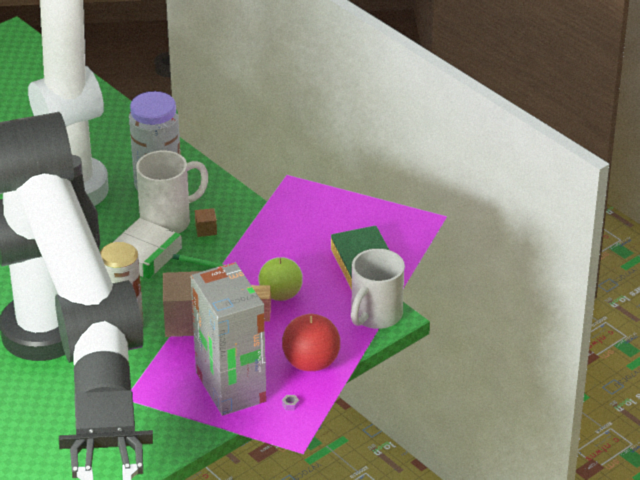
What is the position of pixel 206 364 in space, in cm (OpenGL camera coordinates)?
(-14.9, -16.4, -270.3)

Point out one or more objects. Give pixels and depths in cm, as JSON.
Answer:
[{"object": "box", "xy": [151, 245], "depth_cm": 293.6}]

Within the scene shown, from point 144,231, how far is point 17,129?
1.574 ft

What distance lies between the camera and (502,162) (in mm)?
3105

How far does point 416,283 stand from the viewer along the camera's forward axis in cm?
343.4

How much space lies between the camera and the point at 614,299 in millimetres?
4014

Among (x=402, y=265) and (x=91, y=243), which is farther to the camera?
(x=402, y=265)

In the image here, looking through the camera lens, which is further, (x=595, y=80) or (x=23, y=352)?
(x=595, y=80)

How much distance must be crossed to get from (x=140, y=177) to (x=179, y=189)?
59 millimetres

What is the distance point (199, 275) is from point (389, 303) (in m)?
0.298

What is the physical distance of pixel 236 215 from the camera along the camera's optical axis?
3.032 meters

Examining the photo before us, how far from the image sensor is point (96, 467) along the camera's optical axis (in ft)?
8.634

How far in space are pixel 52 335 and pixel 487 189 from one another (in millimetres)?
760

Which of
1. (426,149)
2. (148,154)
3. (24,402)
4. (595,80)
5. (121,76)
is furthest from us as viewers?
(121,76)

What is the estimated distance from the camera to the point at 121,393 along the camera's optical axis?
8.176ft

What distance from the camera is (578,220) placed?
3.020m

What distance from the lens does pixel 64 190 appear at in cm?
253.5

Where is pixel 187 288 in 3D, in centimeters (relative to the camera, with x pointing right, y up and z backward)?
(-18.1, -6.6, -279.9)
